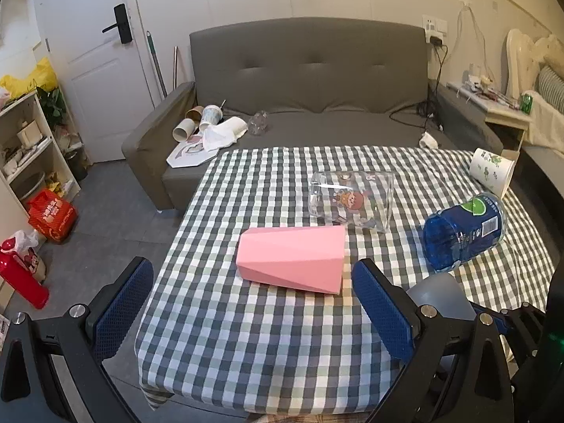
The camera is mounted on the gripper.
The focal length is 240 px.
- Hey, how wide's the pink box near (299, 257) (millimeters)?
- 55 mm
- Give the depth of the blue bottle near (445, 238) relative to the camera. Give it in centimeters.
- 18.9 cm
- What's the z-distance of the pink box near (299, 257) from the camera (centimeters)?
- 19.6 cm
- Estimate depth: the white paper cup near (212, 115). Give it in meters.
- 1.008 m
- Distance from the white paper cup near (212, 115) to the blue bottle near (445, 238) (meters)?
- 0.975 m
